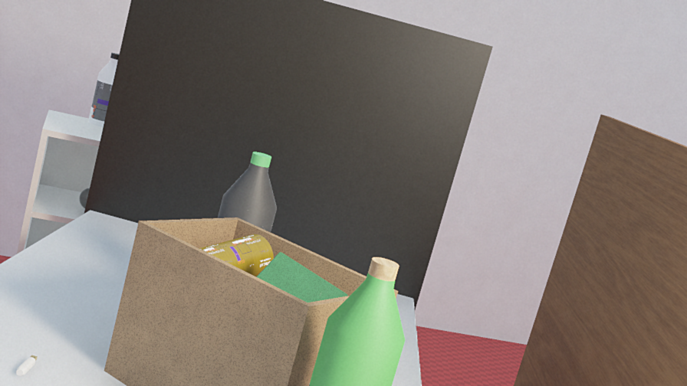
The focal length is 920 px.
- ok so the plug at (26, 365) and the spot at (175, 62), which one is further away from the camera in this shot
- It would be the spot at (175, 62).
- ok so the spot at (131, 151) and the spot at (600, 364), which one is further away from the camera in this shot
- It would be the spot at (131, 151).
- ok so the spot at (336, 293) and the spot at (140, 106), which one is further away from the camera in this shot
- It would be the spot at (140, 106).
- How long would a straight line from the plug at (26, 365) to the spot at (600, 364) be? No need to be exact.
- ~0.9 m
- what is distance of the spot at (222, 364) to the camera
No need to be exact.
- Its depth is about 1.1 m.
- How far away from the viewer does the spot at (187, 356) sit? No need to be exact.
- Roughly 1.2 m.
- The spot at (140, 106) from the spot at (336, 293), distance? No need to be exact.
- About 1.0 m, straight-line.
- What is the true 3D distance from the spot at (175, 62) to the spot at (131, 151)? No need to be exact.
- Straight line: 0.2 m.
